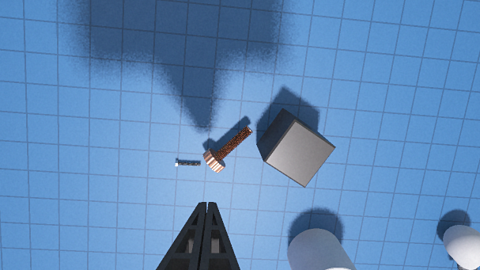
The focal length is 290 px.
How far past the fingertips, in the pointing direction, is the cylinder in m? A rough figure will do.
0.04 m
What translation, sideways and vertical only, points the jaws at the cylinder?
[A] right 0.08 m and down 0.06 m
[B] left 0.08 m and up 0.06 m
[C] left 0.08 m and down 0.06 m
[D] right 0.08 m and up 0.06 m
[A] right 0.08 m and down 0.06 m
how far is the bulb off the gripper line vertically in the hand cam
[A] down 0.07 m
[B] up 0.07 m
[A] down 0.07 m
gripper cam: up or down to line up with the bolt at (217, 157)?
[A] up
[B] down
[A] up
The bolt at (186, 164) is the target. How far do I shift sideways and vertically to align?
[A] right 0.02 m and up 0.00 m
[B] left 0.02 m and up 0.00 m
[B] left 0.02 m and up 0.00 m
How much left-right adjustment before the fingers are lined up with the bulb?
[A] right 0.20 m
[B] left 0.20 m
[A] right 0.20 m
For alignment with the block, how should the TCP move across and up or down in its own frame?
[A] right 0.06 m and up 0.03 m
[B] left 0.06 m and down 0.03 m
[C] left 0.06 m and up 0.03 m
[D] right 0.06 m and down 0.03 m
[A] right 0.06 m and up 0.03 m
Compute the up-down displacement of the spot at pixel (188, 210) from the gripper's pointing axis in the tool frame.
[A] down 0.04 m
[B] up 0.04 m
[A] down 0.04 m
